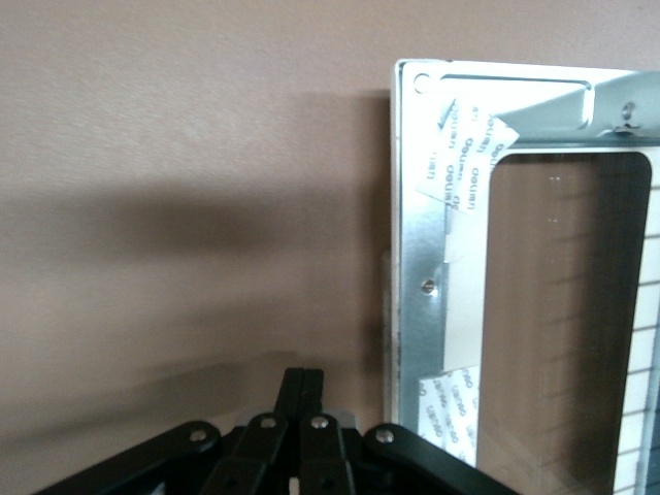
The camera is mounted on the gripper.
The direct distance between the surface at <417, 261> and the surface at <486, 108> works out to 6.4 cm.
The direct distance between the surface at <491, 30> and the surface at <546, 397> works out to 21.0 cm.
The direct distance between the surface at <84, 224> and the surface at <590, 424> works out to 31.1 cm.
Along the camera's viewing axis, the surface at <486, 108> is 15.0 cm out.
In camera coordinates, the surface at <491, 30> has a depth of 18.9 cm.
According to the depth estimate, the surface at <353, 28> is 16.8 cm from the camera.
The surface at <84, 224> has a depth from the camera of 14.9 cm.
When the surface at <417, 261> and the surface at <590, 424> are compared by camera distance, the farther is the surface at <590, 424>.
